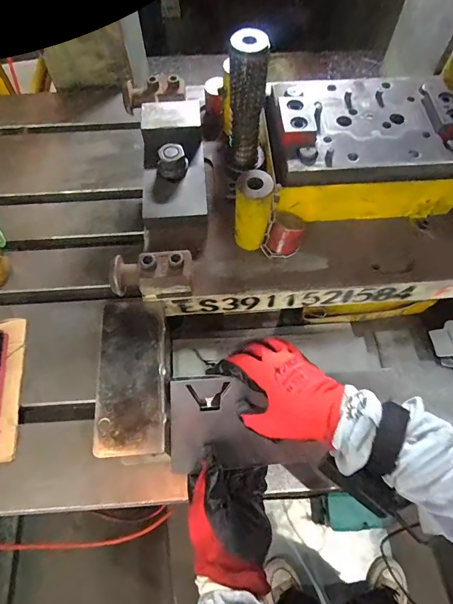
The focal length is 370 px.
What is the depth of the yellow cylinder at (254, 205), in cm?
42.9
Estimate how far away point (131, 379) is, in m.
0.394
